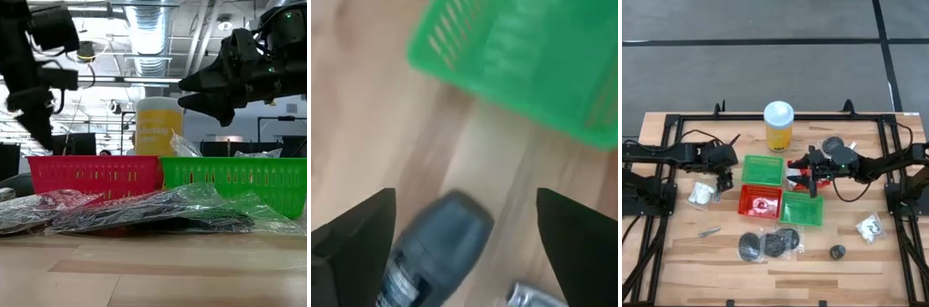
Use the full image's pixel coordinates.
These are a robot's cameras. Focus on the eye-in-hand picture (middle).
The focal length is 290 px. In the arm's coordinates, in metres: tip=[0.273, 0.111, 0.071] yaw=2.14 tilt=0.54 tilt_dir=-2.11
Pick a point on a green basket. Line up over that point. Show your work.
Green basket: at (557, 61)
Where the gripper would land: (492, 195)
Error right in the image ≈ 0.044 m
Error up in the image ≈ 0.088 m
Image right, in the arm's axes = (cos(yaw), sin(yaw)) = (cos(2.14), sin(2.14)) = (-0.539, 0.842)
Image up, in the arm's axes = (-sin(yaw), cos(yaw)) = (-0.842, -0.539)
Move = error right × image right + error up × image up = 0.044 × (-0.539, 0.842) + 0.088 × (-0.842, -0.539) = (-0.098, -0.010) m
Target = tip + move = (0.273, 0.111) + (-0.098, -0.010) = (0.175, 0.101) m
Length of the move = √((-0.098)² + (-0.010)²) = 0.099 m
Lined up before moving (within 0.02 m)? 0.099 ≥ 0.02, so no
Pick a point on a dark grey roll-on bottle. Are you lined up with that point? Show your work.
Dark grey roll-on bottle: at (430, 255)
Where the gripper would land: (492, 195)
Error right in the image ≈ -0.029 m
Error up in the image ≈ -0.031 m
Image right, in the arm's axes = (cos(yaw), sin(yaw)) = (cos(2.14), sin(2.14)) = (-0.539, 0.842)
Image up, in the arm's axes = (-sin(yaw), cos(yaw)) = (-0.842, -0.539)
Move = error right × image right + error up × image up = -0.029 × (-0.539, 0.842) + (-0.031) × (-0.842, -0.539) = (0.042, -0.008) m
Target = tip + move = (0.273, 0.111) + (0.042, -0.008) = (0.315, 0.103) m
Length of the move = √(0.042² + (-0.008)²) = 0.043 m
Lined up (within 0.02 m)? 0.043 ≥ 0.02, so no
